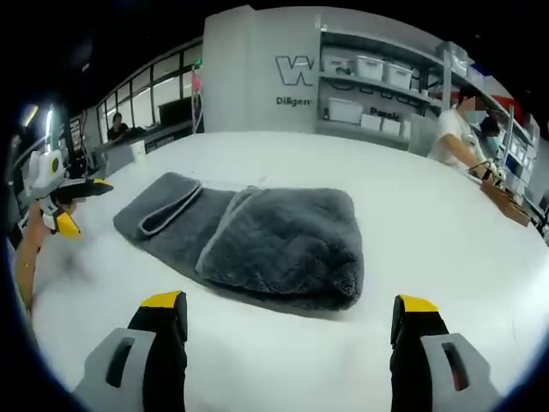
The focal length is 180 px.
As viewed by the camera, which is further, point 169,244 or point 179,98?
point 179,98

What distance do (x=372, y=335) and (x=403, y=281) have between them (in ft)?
0.274

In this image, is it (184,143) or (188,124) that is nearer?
(184,143)

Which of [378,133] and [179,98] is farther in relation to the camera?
[179,98]

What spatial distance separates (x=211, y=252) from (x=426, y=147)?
1597 millimetres

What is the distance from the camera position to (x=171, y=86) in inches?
98.87

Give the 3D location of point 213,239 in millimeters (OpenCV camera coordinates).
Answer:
(-78, 28, 186)

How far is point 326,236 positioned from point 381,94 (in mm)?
2645

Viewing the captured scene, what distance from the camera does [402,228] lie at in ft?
0.847

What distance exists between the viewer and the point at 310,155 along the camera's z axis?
0.540 metres

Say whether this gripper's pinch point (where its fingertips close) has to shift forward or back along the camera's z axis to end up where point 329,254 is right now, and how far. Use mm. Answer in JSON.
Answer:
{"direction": "forward", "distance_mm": 23}

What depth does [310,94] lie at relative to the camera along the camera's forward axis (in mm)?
2069

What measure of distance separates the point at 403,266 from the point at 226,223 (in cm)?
23.6

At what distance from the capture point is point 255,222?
21.3cm

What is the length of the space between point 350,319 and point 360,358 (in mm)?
43

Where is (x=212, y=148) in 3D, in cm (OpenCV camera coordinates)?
(-27.9, -24.9, 62.6)

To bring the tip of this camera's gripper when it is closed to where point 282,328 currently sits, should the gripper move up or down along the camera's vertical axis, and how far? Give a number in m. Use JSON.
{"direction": "down", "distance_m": 0.048}

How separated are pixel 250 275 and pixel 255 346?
66 millimetres

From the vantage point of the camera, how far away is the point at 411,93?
125.8 centimetres

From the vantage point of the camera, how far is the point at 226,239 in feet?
0.603

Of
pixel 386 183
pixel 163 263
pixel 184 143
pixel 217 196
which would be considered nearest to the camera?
pixel 163 263

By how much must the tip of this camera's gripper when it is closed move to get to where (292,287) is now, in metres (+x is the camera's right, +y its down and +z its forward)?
(-0.004, 0.008, 0.019)

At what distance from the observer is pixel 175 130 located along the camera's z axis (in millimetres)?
2058

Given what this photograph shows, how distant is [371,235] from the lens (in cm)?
24.6

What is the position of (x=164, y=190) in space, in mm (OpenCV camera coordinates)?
(-234, -46, 294)

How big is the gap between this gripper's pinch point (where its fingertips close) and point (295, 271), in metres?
0.023

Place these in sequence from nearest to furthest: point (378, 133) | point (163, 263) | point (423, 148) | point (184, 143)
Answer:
1. point (163, 263)
2. point (184, 143)
3. point (423, 148)
4. point (378, 133)
